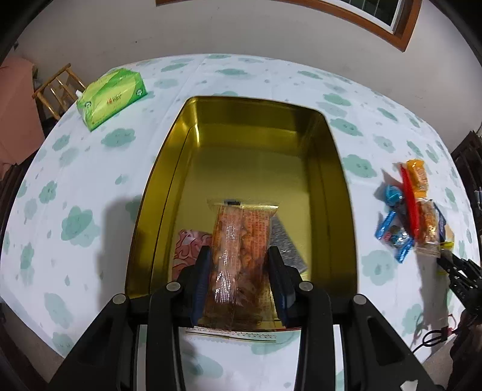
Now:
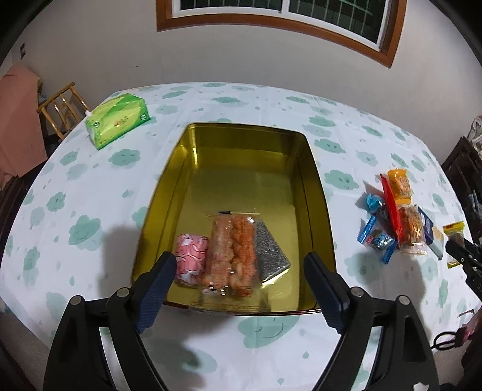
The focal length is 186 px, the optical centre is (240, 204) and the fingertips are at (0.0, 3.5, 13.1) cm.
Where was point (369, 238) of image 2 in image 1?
[386, 235]
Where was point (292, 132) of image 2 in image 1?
[308, 109]
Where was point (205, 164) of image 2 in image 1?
[208, 142]
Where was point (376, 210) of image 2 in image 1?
[395, 204]
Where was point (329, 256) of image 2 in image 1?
[350, 256]
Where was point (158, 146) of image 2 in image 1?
[155, 124]
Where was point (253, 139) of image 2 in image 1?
[263, 115]
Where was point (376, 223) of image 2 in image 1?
[395, 218]
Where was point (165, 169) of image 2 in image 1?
[163, 149]
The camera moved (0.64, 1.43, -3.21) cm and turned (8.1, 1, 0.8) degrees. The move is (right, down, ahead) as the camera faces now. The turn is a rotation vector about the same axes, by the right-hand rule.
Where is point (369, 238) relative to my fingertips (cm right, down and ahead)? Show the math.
Match in image 1: (386, 235)
Lens distortion: large, but it mostly cancels out here
With the camera's turn undone = (386, 235) rotated by (-8.1, -1, -0.8) degrees = (386, 260)
Disparity in y = 260 - 238 = 22 px
Pixels from centre = 260 - 204 = 56 px
Depth = (focal length * move down - pixels from centre * move ahead) / disparity = (186 * 1.43 - 56 * (-3.21)) / 22 = (265.98 - (-179.76)) / 22 = 445.74 / 22 = 20.3 cm
Right of the camera ≈ 17.3 cm
Down from the camera ≈ 4.6 cm
From the fingertips = (right, down, depth) - fingertips = (17.3, 4.6, 20.3) - (0.0, 3.5, 13.1) = (17.3, 1.1, 7.2) cm
If I closed now, would that point be between the fingertips? no
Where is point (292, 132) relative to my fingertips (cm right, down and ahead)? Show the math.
Match in image 1: (308, 109)
Lens distortion: too large to triangulate
Depth ≈ 25.2 cm
Right of the camera ≈ 7.8 cm
Down from the camera ≈ -10.6 cm
From the fingertips = (right, down, depth) - fingertips = (7.8, -10.6, 25.2) - (0.0, 3.5, 13.1) = (7.8, -14.1, 12.1) cm
If I closed now, would that point be between the fingertips? no
